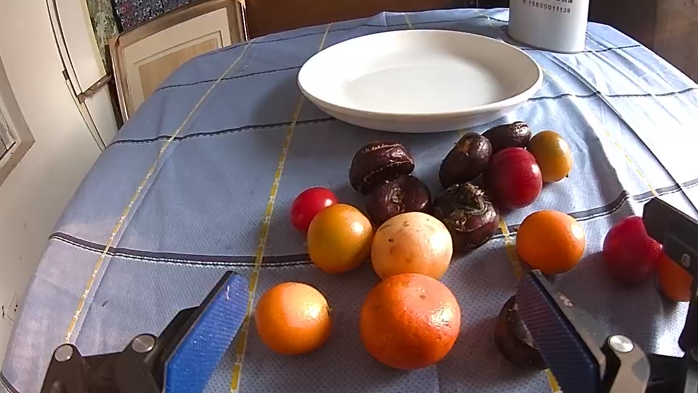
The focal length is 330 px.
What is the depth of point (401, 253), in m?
0.16
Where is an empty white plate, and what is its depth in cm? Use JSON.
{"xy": [418, 77], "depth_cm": 36.7}
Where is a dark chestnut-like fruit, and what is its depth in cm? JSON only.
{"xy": [512, 336], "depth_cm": 12.6}
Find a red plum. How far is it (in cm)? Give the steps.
Position in the image: (512, 177)
Opposite edges: (499, 150), (527, 206)
Size in the image = √((527 − 499)² + (206 − 150)²) = 63 px
Real size ≈ 4.0 cm
Distance from the camera = focal length × real size / size in the image = 330 × 4.0 / 63 = 21.0 cm
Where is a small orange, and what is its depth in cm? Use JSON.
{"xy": [293, 316], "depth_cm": 13.4}
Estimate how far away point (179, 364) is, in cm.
6.2
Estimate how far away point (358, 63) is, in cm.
39.6
